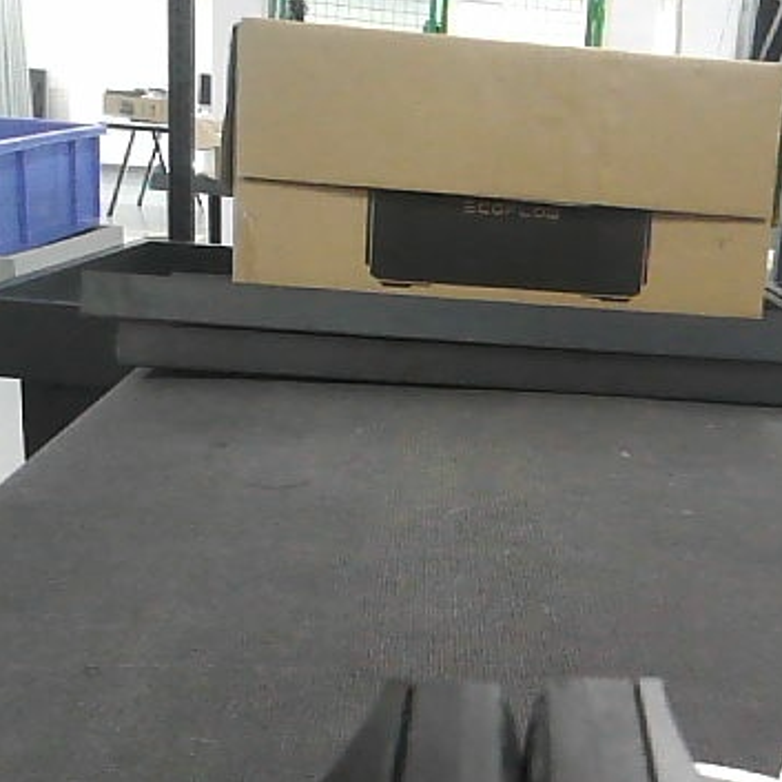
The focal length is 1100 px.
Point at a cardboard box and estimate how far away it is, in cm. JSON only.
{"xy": [441, 167], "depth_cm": 90.9}
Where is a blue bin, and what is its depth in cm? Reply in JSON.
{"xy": [18, 178], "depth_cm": 148.2}
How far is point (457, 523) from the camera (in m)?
0.64
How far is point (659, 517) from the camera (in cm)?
67.7
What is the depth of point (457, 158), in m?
0.91
